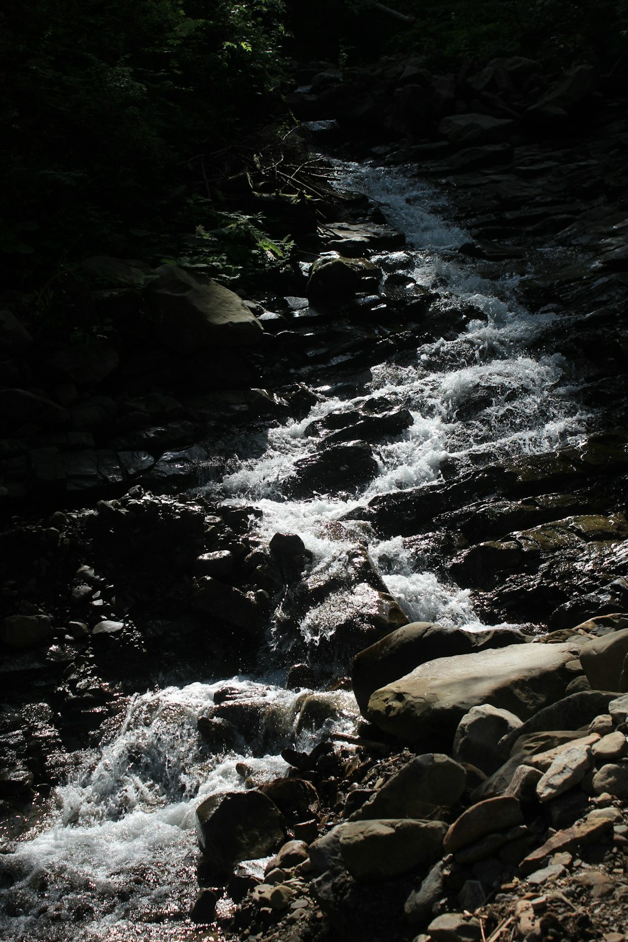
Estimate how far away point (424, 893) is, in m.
2.832
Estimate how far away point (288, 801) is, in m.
4.297
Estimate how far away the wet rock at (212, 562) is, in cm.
668.4
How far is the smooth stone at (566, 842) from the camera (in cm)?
255.5
